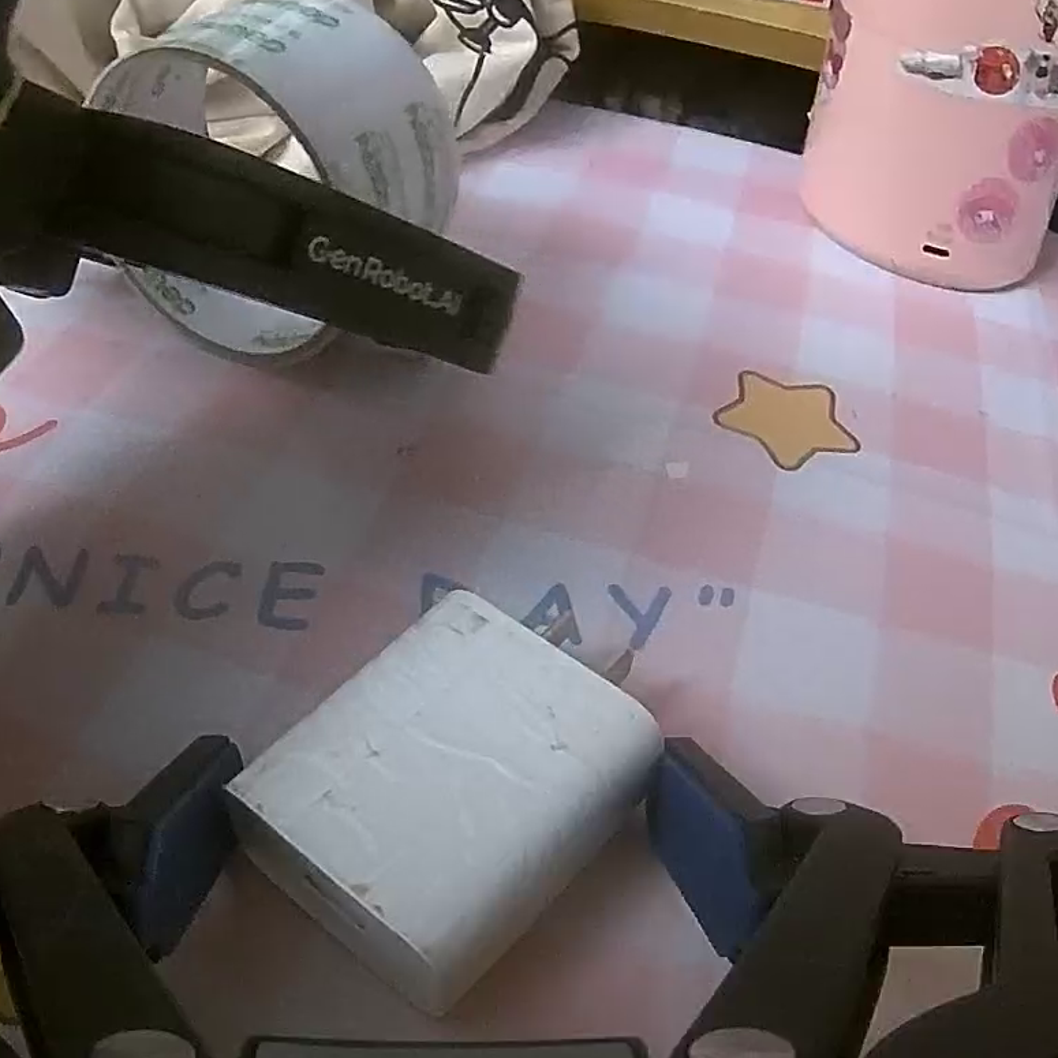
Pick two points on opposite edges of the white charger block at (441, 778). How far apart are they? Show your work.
Real size ≈ 4.0 cm
Edges: (341, 687), (562, 890)
Size in the image = sqrt((562 - 341)^2 + (890 - 687)^2) = 300 px
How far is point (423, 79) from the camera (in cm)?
21.7
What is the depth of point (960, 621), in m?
0.195
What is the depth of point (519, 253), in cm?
28.9
